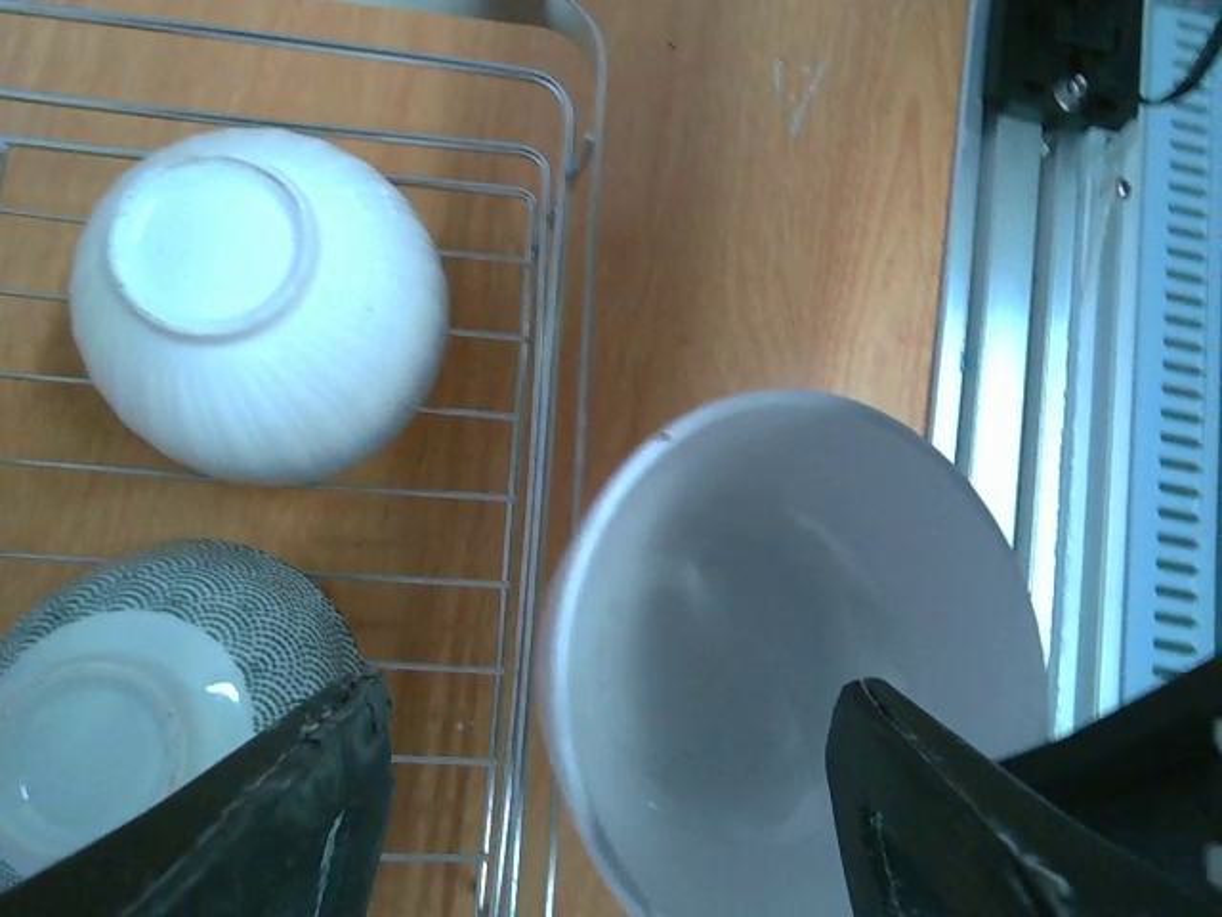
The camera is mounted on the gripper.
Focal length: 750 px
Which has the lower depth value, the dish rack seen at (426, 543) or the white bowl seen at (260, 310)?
the white bowl

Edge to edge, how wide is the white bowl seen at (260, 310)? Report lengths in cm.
10.9cm

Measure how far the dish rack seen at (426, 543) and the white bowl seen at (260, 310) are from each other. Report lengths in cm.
11.1cm

